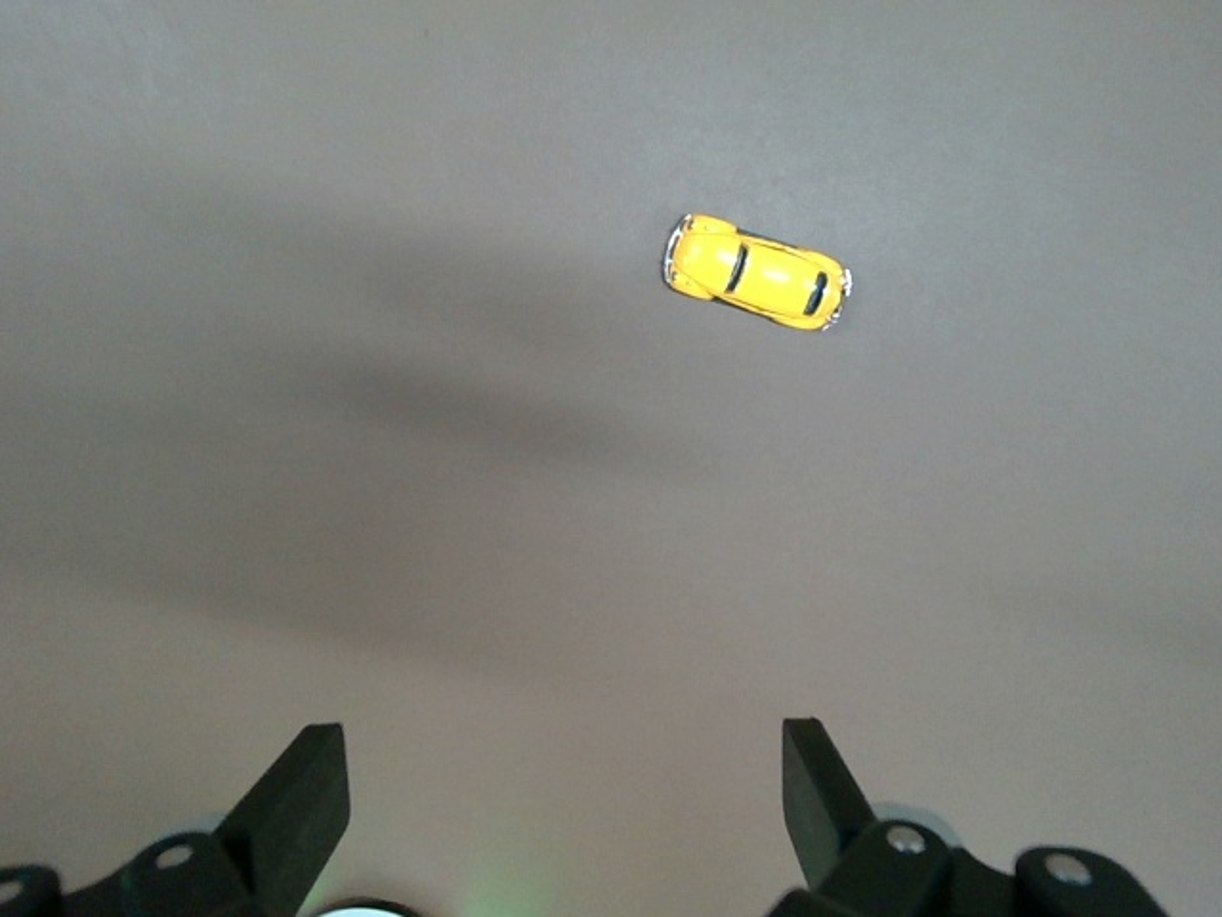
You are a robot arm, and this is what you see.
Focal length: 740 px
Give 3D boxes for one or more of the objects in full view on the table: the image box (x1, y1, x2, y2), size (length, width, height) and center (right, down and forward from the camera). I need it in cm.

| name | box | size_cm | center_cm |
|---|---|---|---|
| yellow toy car | [663, 214, 852, 331] | [10.8, 4.5, 3.5] | [8.5, -10.9, 43.7] |

